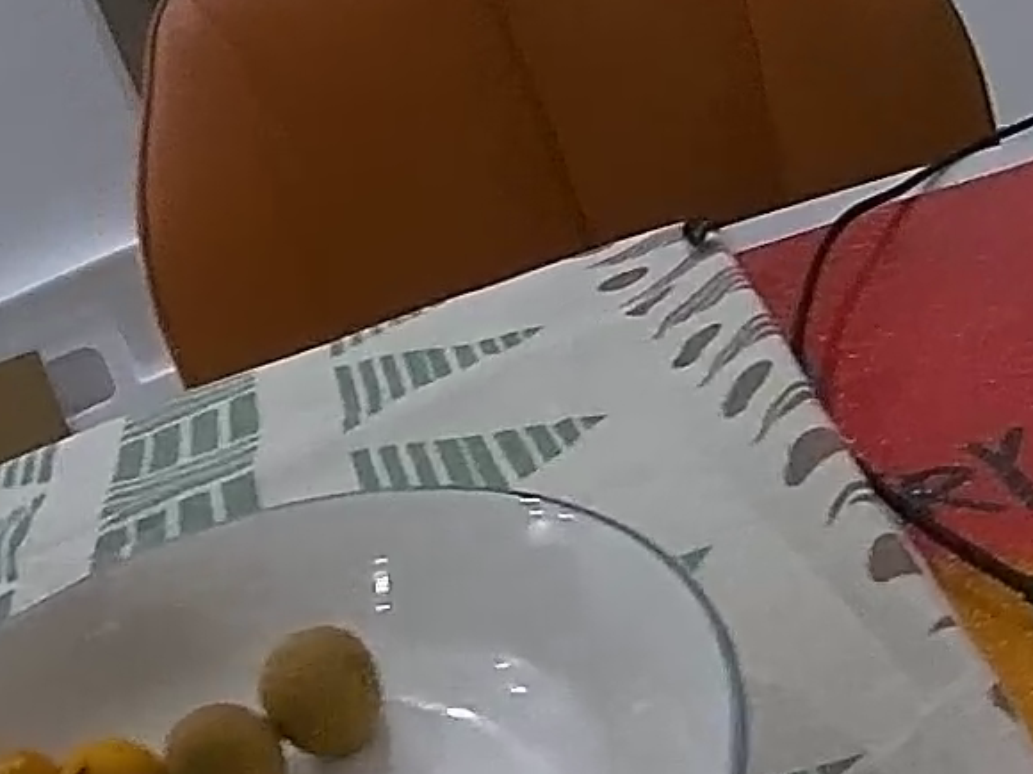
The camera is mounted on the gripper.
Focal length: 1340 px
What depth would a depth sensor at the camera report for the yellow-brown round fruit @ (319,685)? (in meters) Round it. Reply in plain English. The distance between the lens and the yellow-brown round fruit @ (319,685) is 0.27 meters.
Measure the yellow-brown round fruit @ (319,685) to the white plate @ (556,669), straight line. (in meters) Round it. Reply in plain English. The white plate @ (556,669) lies at a distance from the yellow-brown round fruit @ (319,685) of about 0.05 meters.
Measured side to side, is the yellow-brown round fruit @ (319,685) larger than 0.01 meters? Yes.
